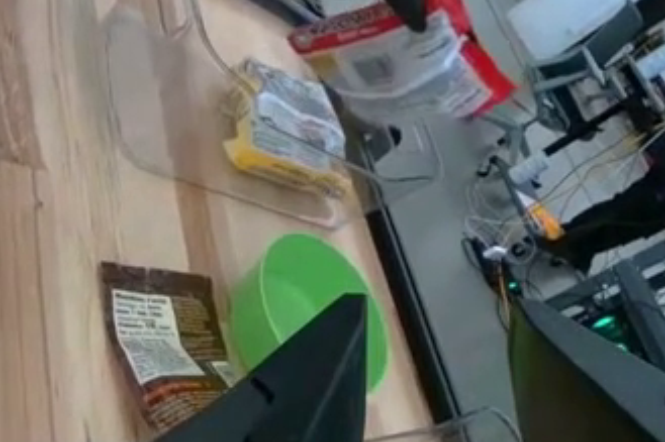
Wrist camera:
the yellow packet at (x=283, y=130) distance from fingertips:
353 mm
